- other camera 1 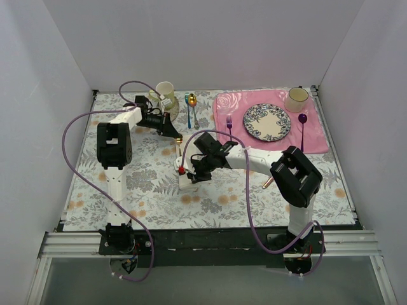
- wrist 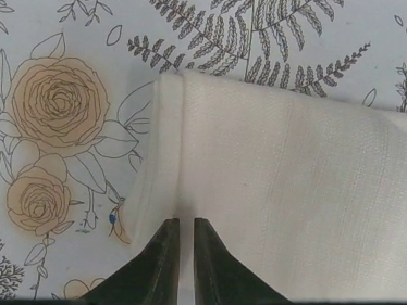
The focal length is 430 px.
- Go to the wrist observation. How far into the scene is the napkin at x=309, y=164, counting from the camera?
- 6.4 in
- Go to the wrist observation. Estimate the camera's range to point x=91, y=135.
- 6.9 in
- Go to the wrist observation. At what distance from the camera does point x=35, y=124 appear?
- 6.8 in
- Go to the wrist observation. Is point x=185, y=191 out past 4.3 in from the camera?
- yes
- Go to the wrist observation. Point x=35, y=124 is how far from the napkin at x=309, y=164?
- 4.3 in
